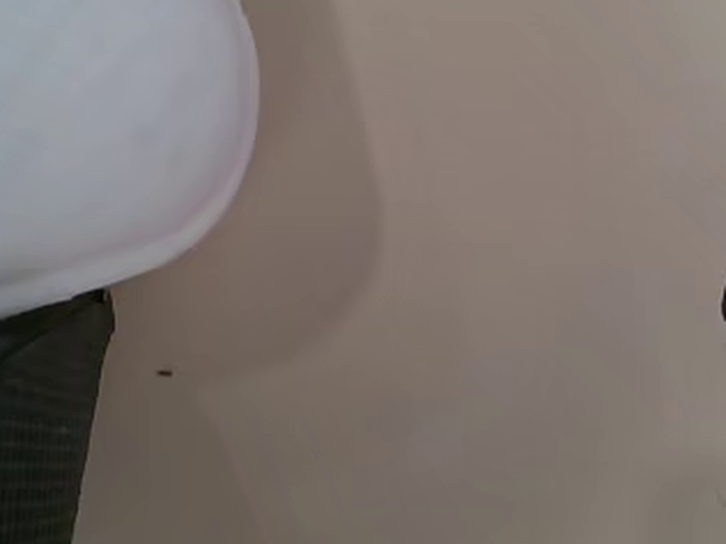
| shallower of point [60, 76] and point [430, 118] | point [60, 76] |
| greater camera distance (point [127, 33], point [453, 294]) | point [453, 294] |
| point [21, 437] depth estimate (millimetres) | 74 |
